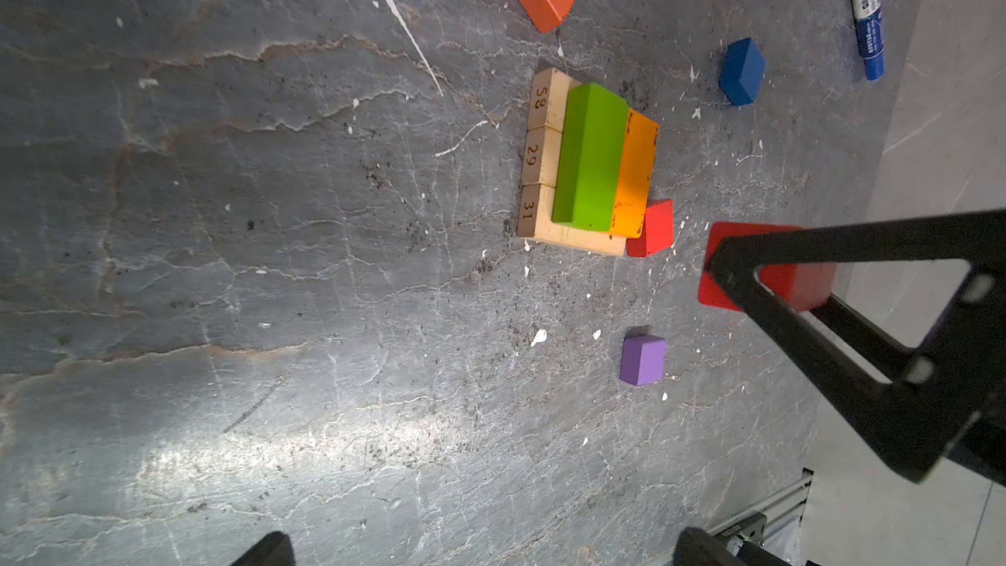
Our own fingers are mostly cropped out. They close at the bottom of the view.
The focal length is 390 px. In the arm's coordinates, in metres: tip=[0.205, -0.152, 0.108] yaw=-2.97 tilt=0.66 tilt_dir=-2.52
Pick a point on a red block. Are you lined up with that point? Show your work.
Red block: at (811, 290)
Where the gripper would land if lowered straight down: (351, 416)
Gap right in the image ≈ 0.147 m
Gap up in the image ≈ 0.053 m
Image right, in the arm's axes = (cos(yaw), sin(yaw)) = (cos(-2.97), sin(-2.97)) = (-0.985, -0.171)
Image up, in the arm's axes = (-sin(yaw), cos(yaw)) = (0.171, -0.985)
Move = gap right · image right + gap up · image up = 0.147 · (-0.985, -0.171) + 0.053 · (0.171, -0.985) = (-0.136, -0.077) m
Goal = tip + move = (0.205, -0.152) + (-0.136, -0.077) = (0.069, -0.229) m
Length of the move = √((-0.136)² + (-0.077)²) = 0.156 m
Lined up (within 0.02 m)? 0.156 ≥ 0.02, so no
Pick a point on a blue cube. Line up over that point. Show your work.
Blue cube: at (745, 64)
Where the gripper would land if lowered straight down: (351, 416)
Gap right in the image ≈ 0.285 m
Gap up in the image ≈ 0.190 m
Image right, in the arm's axes = (cos(yaw), sin(yaw)) = (cos(-2.97), sin(-2.97)) = (-0.985, -0.171)
Image up, in the arm's axes = (-sin(yaw), cos(yaw)) = (0.171, -0.985)
Move = gap right · image right + gap up · image up = 0.285 · (-0.985, -0.171) + 0.190 · (0.171, -0.985) = (-0.248, -0.236) m
Goal = tip + move = (0.205, -0.152) + (-0.248, -0.236) = (-0.043, -0.388) m
Length of the move = √((-0.248)² + (-0.236)²) = 0.342 m
Lined up before the move (within 0.02 m)? 0.342 ≥ 0.02, so no
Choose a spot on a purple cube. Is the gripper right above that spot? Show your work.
Purple cube: at (644, 349)
Where the gripper would land if lowered straight down: (351, 416)
Gap right in the image ≈ 0.196 m
Gap up in the image ≈ 0.005 m
Image right, in the arm's axes = (cos(yaw), sin(yaw)) = (cos(-2.97), sin(-2.97)) = (-0.985, -0.171)
Image up, in the arm's axes = (-sin(yaw), cos(yaw)) = (0.171, -0.985)
Move = gap right · image right + gap up · image up = 0.196 · (-0.985, -0.171) + 0.005 · (0.171, -0.985) = (-0.192, -0.038) m
Goal = tip + move = (0.205, -0.152) + (-0.192, -0.038) = (0.013, -0.190) m
Length of the move = √((-0.192)² + (-0.038)²) = 0.196 m
Lined up (within 0.02 m)? 0.196 ≥ 0.02, so no
